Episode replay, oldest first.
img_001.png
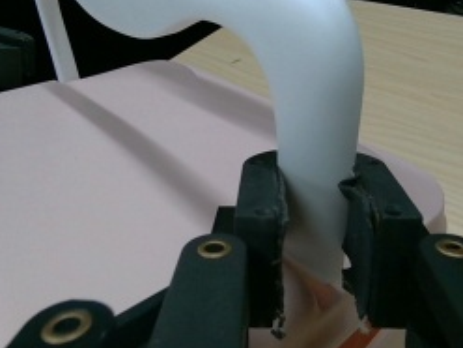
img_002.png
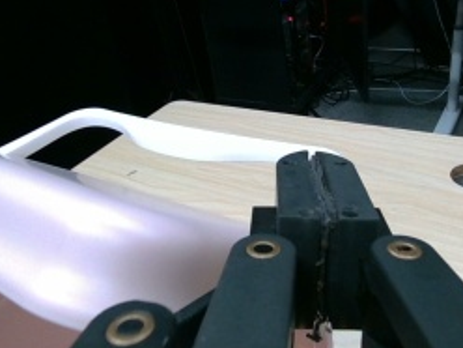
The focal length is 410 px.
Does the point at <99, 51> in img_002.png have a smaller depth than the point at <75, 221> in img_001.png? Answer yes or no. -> no
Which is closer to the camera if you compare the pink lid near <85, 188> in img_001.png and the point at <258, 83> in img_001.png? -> pink lid near <85, 188> in img_001.png
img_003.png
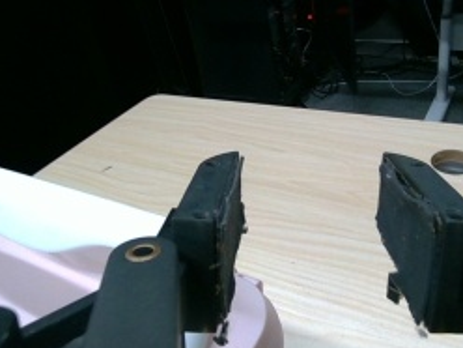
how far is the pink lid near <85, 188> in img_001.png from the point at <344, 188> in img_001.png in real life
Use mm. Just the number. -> 96
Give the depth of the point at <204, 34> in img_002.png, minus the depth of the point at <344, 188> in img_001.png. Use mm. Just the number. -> 1510
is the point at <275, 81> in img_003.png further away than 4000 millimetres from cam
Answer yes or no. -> no
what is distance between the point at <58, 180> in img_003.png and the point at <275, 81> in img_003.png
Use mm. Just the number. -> 1235
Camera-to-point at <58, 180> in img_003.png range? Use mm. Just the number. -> 602
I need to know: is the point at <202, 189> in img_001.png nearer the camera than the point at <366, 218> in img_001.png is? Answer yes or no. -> no
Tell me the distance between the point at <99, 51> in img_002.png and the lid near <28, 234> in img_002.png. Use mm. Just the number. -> 1355
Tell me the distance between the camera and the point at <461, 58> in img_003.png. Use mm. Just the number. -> 1698
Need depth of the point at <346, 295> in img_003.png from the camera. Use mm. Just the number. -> 339
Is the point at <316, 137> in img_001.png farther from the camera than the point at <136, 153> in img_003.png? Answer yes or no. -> no
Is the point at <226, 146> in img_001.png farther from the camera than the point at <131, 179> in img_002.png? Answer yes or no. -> no
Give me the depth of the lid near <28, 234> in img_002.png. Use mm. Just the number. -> 95
